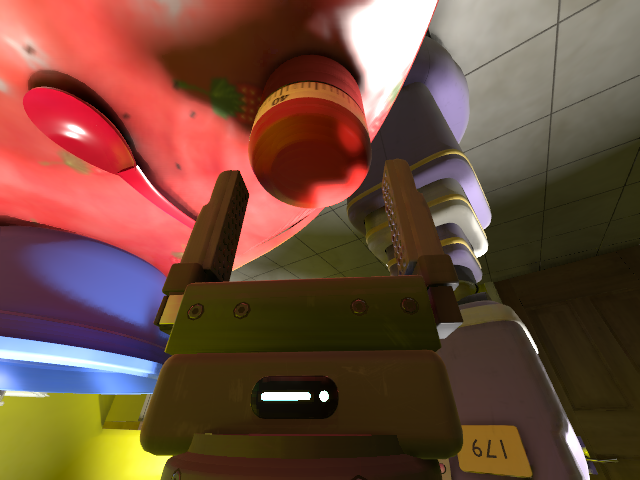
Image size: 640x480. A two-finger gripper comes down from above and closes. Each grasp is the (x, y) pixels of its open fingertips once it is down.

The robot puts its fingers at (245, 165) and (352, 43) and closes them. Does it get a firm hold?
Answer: Yes

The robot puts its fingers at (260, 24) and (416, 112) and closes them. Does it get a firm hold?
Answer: No

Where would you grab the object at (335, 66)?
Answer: [[235, 129], [386, 139]]

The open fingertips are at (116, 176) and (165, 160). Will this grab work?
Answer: Yes

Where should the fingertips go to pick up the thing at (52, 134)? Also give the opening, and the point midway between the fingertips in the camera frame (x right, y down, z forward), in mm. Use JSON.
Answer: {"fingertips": [[43, 139], [156, 123]], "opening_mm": 84, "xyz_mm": [-146, -72, 167]}

